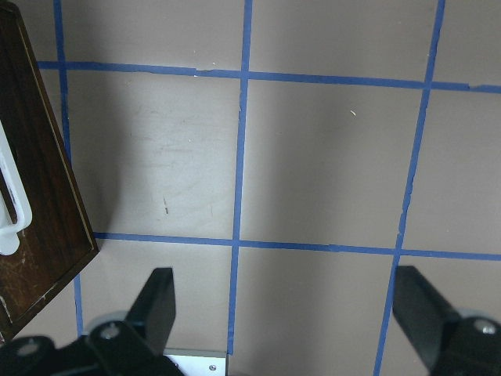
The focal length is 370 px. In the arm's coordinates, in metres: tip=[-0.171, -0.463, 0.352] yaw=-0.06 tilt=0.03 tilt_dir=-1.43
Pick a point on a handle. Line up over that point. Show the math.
Handle: pixel (9, 240)
Spot straight below the gripper: (269, 154)
Error right in the image ≈ -0.259 m
Error up in the image ≈ -0.056 m
Image right, in the arm's axes = (cos(yaw), sin(yaw)) = (cos(-0.06), sin(-0.06)) = (0.998, -0.060)
Image up, in the arm's axes = (-sin(yaw), cos(yaw)) = (0.060, 0.998)
Move = error right × image right + error up × image up = -0.259 × (0.998, -0.060) + (-0.056) × (0.060, 0.998) = (-0.262, -0.040) m
New position = tip + move = (-0.171, -0.463) + (-0.262, -0.040) = (-0.433, -0.503) m
Length of the move = √((-0.262)² + (-0.040)²) = 0.265 m
Lined up before the move (within 0.02 m)? 0.265 ≥ 0.02, so no
